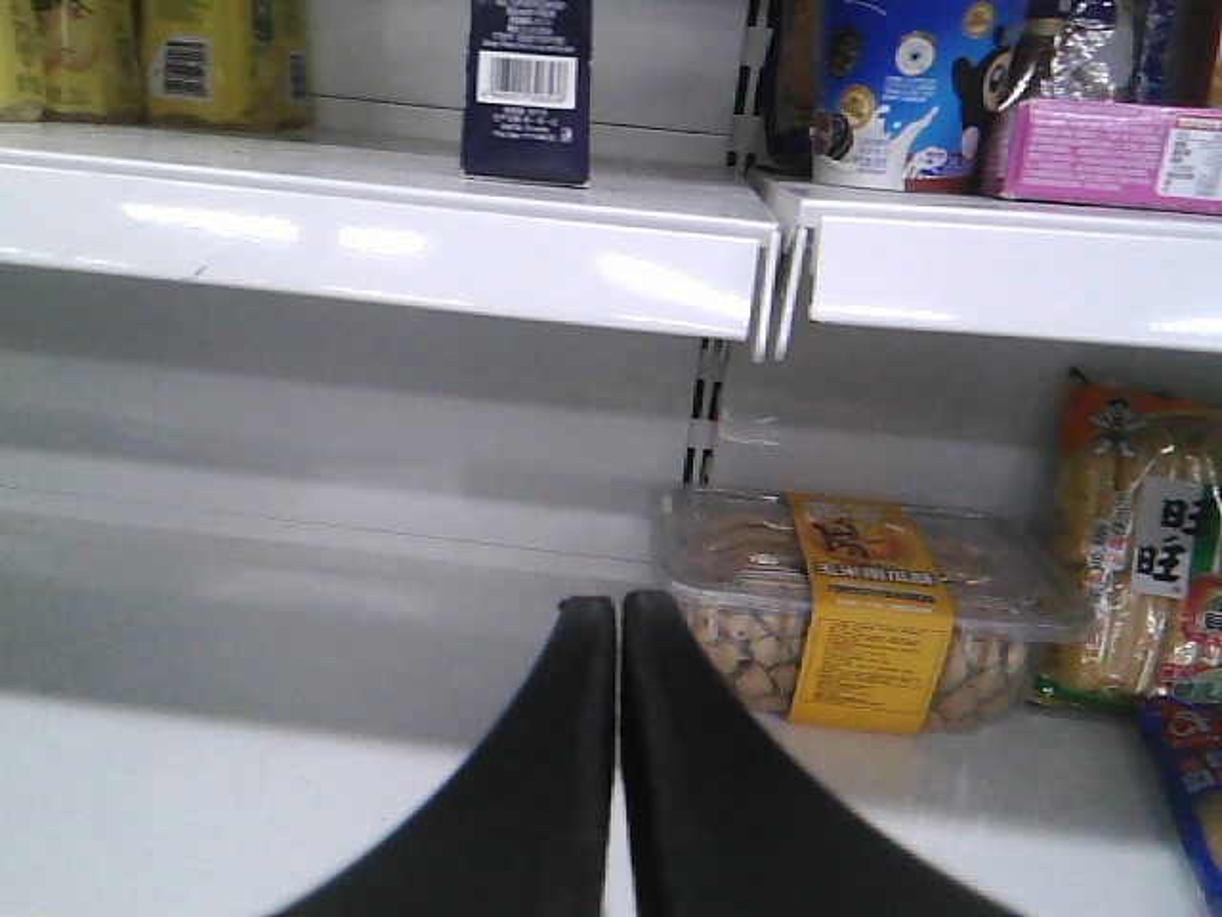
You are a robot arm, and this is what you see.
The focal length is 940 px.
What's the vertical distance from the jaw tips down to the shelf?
The tips are 260 mm up.
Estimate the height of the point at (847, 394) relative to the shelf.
It's 157 mm up.
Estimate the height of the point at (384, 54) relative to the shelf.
It's 344 mm up.
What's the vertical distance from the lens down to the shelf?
The camera is at 328 mm.
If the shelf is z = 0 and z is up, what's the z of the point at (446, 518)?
It's 34 mm up.
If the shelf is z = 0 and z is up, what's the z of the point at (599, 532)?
It's 36 mm up.
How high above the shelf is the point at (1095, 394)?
It's 180 mm up.
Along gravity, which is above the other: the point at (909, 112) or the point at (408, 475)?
The point at (909, 112) is higher.
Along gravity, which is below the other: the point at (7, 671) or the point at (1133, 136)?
It's the point at (7, 671).
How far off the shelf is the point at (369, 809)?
It's 0 mm up.
